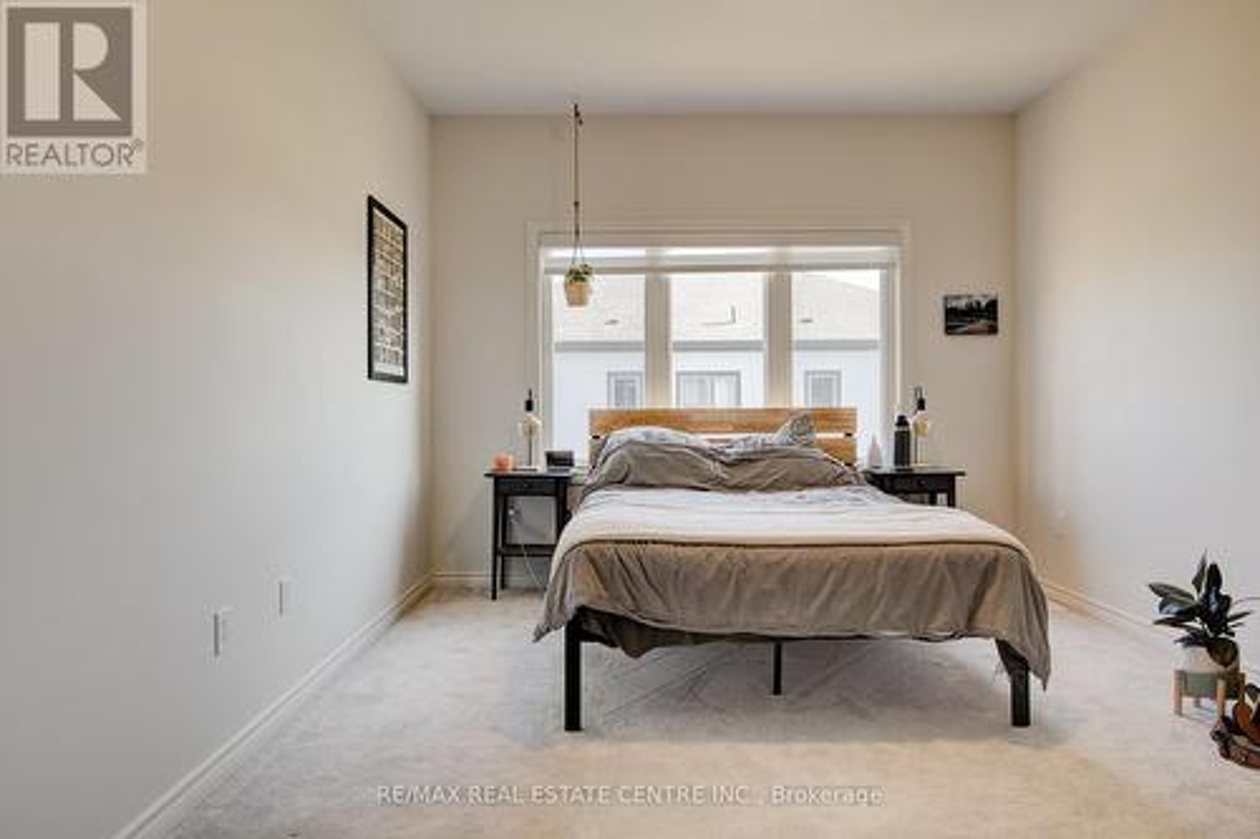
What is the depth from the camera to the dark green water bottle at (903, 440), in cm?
430.9
